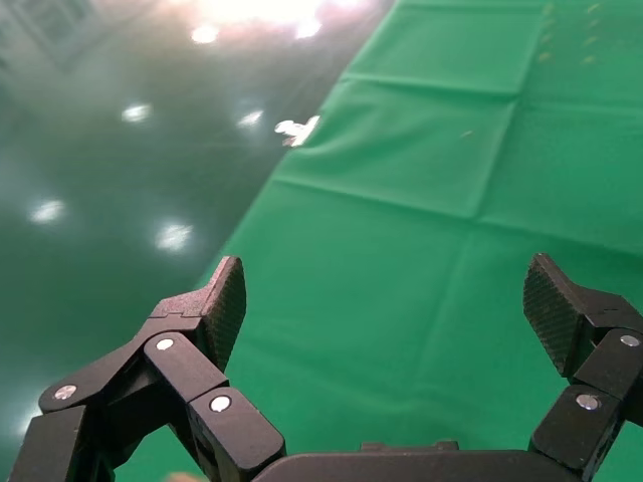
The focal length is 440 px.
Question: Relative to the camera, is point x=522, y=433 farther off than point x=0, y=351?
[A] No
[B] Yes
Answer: [A] No

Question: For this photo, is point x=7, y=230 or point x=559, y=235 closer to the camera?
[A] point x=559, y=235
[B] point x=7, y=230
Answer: [A] point x=559, y=235

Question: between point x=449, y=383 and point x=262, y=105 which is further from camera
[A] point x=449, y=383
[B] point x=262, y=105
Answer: [B] point x=262, y=105

